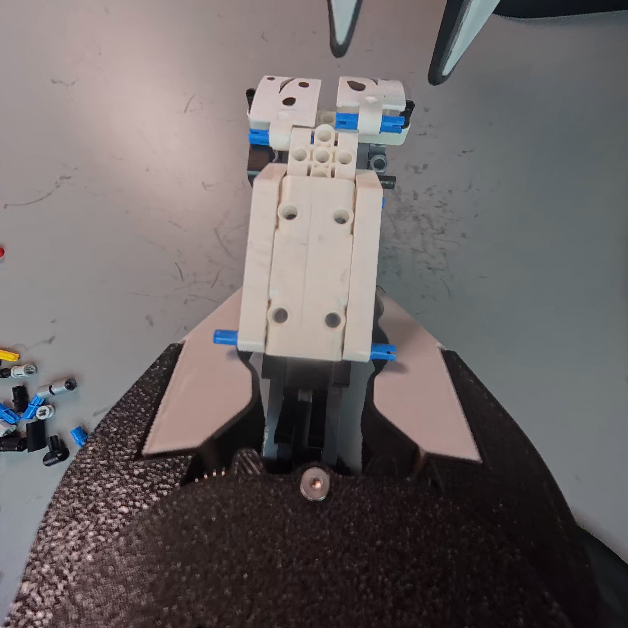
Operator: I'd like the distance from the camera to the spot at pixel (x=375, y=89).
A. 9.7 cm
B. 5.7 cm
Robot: A.
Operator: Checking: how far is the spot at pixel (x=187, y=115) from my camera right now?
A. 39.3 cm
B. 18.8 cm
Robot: B.
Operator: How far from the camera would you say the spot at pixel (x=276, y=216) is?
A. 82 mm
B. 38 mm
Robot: A.
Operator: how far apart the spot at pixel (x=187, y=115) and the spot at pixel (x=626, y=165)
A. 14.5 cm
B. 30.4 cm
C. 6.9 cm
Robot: B.
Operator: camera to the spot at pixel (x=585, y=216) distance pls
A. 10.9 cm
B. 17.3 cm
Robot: B.
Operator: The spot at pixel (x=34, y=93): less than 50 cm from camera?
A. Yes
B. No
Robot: A.
